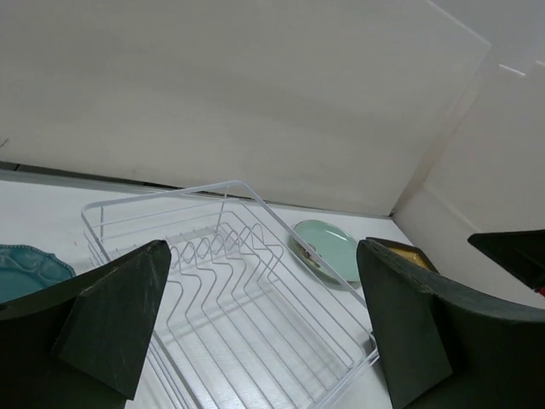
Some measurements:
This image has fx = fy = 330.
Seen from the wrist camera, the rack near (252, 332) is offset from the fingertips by 1.2 inches left.
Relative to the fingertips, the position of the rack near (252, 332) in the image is lower.
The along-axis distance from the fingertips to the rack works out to 4.0 inches.
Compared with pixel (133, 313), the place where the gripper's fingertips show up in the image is higher.
